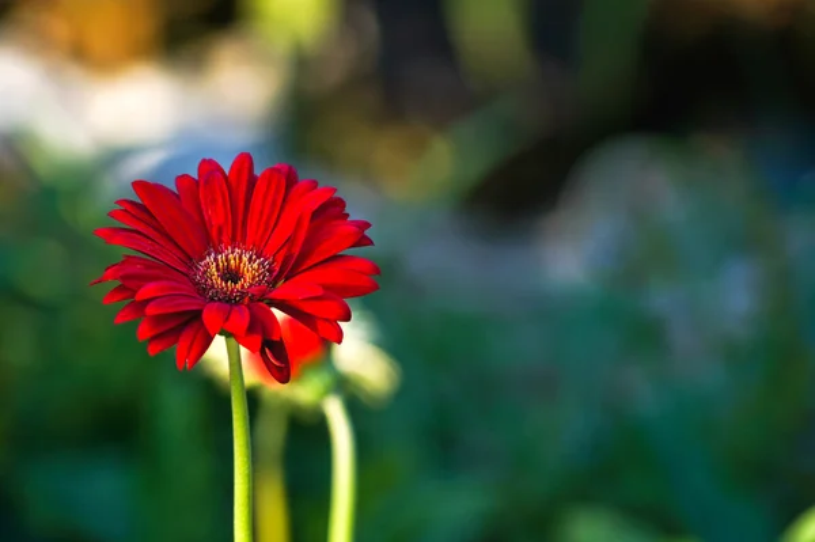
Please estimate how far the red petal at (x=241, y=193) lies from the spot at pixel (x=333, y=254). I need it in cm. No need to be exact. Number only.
4
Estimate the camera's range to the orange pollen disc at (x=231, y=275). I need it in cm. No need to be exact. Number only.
50
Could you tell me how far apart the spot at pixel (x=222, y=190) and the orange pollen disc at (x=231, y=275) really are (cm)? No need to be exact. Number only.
3
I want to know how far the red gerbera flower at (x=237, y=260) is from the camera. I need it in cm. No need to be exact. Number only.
51
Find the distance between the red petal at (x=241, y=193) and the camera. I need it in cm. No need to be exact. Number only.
51
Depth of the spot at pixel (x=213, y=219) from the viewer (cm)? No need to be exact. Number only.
51
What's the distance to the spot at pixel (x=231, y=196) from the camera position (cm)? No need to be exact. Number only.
51
